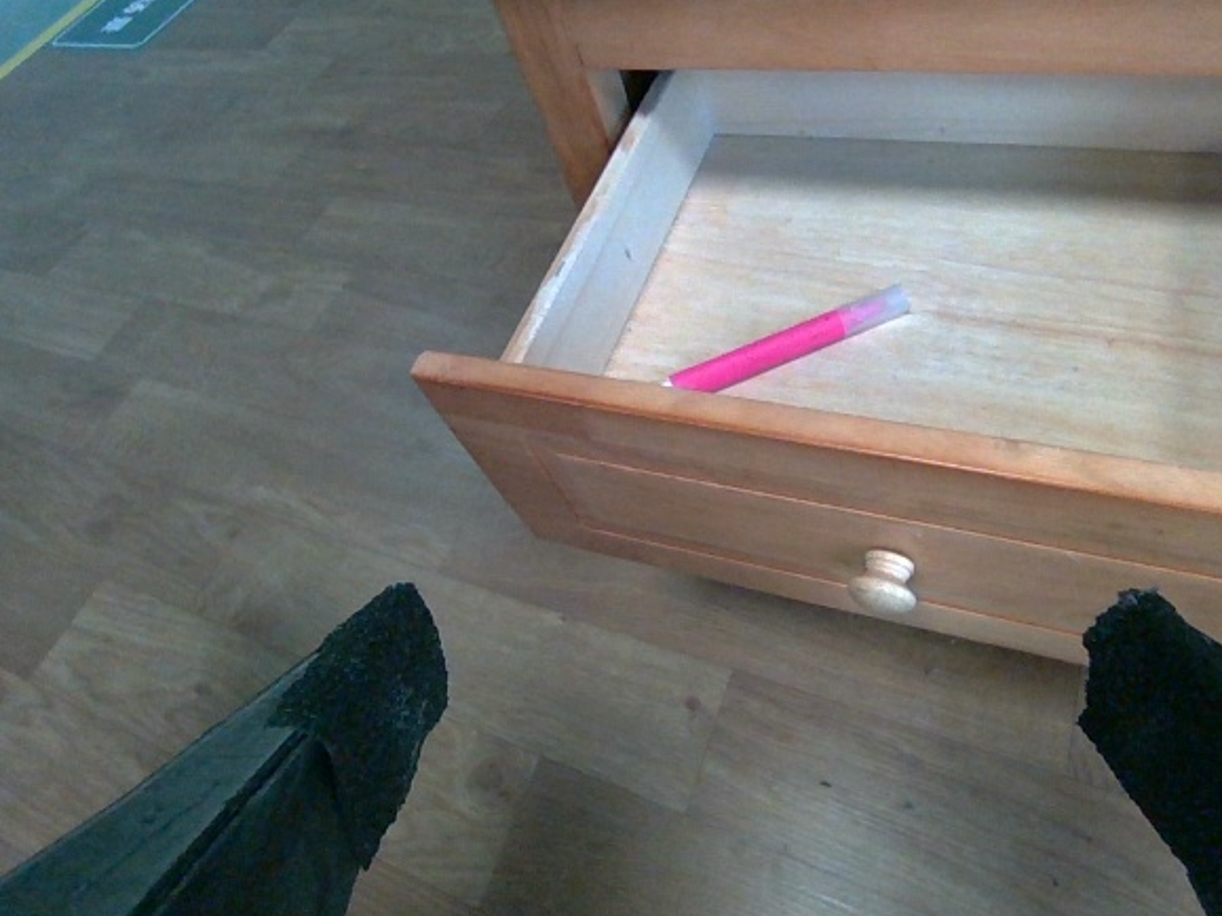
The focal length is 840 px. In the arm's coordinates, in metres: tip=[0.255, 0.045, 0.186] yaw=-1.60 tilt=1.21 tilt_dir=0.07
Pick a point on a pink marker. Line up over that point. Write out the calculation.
Pink marker: pixel (788, 345)
Going straight down, the gripper lands: below the picture
Error right in the picture ≈ -0.003 m
Error up in the picture ≈ 0.251 m
Picture right, in the arm's axes = (cos(yaw), sin(yaw)) = (cos(-1.60), sin(-1.60)) = (-0.029, -1.000)
Picture up, in the arm's axes = (-sin(yaw), cos(yaw)) = (1.000, -0.029)
Move = error right × picture right + error up × picture up = -0.003 × (-0.029, -1.000) + 0.251 × (1.000, -0.029) = (0.251, -0.004) m
New position = tip + move = (0.255, 0.045) + (0.251, -0.004) = (0.506, 0.041) m
Distance to move = √(0.251² + (-0.004)²) = 0.251 m
Lined up before moving (within 0.02 m)? 0.251 ≥ 0.02, so no
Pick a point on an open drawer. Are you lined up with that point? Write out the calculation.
Open drawer: pixel (697, 456)
Going straight down, the gripper lands: below the picture
Error right in the picture ≈ -0.036 m
Error up in the picture ≈ 0.136 m
Picture right, in the arm's axes = (cos(yaw), sin(yaw)) = (cos(-1.60), sin(-1.60)) = (-0.029, -1.000)
Picture up, in the arm's axes = (-sin(yaw), cos(yaw)) = (1.000, -0.029)
Move = error right × picture right + error up × picture up = -0.036 × (-0.029, -1.000) + 0.136 × (1.000, -0.029) = (0.137, 0.032) m
New position = tip + move = (0.255, 0.045) + (0.137, 0.032) = (0.392, 0.077) m
Distance to move = √(0.137² + 0.032²) = 0.141 m
Lined up (within 0.02 m)? 0.141 ≥ 0.02, so no
